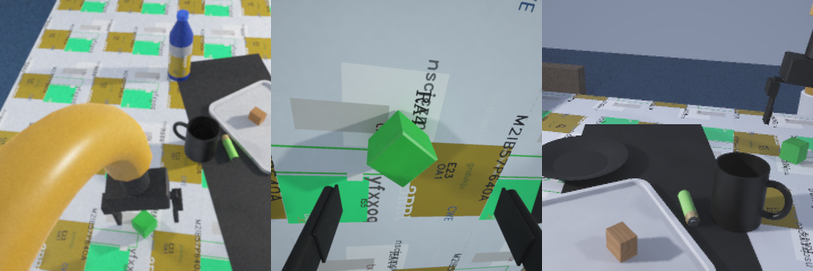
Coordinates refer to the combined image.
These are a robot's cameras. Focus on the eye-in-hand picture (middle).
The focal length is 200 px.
Q: Compared with pixel column 322, row 176, is the cube seen at column 400, row 150 farther from the camera?
A: no
Q: Distance of pixel column 362, row 194 from the lens? Answer in inches. No need to be exact. Spell it out.
A: eight inches
Q: In the actual world, pixel column 322, row 122 is how far from the cube seen at column 400, row 150? Answer in inches. No need to be exact. Spell it out.
A: three inches
Q: Give me the direct distance from pixel column 322, row 176 to pixel column 363, row 233. Answer in inches. No need to be exact. Spell it out.
A: four inches
Q: What is the distance between the camera and pixel column 363, row 268? Answer in inches. No need to be exact. Spell it out.
A: eleven inches
Q: Could you estimate how far pixel column 398, row 111 is from the camera? Answer in inches. No need to be exact. Spell it out.
A: six inches
